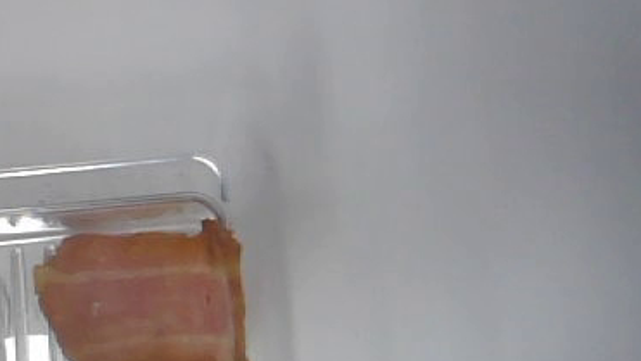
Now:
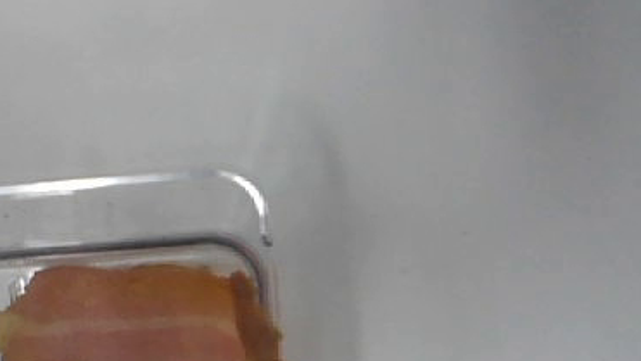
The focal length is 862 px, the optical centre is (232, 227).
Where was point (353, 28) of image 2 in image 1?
[284, 58]
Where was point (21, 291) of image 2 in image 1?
[53, 253]
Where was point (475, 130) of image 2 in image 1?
[370, 126]
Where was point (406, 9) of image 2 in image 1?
[320, 45]
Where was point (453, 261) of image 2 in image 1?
[358, 217]
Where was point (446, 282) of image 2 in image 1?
[354, 232]
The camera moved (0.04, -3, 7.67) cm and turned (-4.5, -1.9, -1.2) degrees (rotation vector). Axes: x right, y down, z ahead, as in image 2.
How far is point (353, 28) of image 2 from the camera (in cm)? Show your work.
Match in image 1: (284, 58)
Lens distortion: small
Corrected for the turn = (284, 58) rotated by (4.5, 1.9, 1.2) degrees = (318, -13)
Parallax in y = -13 − 28 = -41 px
Pixels from centre = -13 − 227 = -240 px
Depth = (focal length × move down − pixels from centre × move ahead) / parallax = (862 × (-3) − (-240) × 7.67) / (-41) = (-2586 − (-1840.8)) / (-41) = -745.2 / (-41) = 18.2 cm
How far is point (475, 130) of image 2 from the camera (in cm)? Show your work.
Match in image 1: (370, 126)
Lens distortion: small
Corrected for the turn = (370, 126) rotated by (4.5, 1.9, 1.2) degrees = (404, 59)
Parallax in x = 404 − 475 = -71 px
Pixels from centre = 404 − 232 = 172 px
Depth = (focal length × move right − pixels from centre × move ahead) / parallax = (862 × 0.04 − 172 × 7.67) / (-71) = (34.48 − 1319.24) / (-71) = -1284.76 / (-71) = 18.1 cm
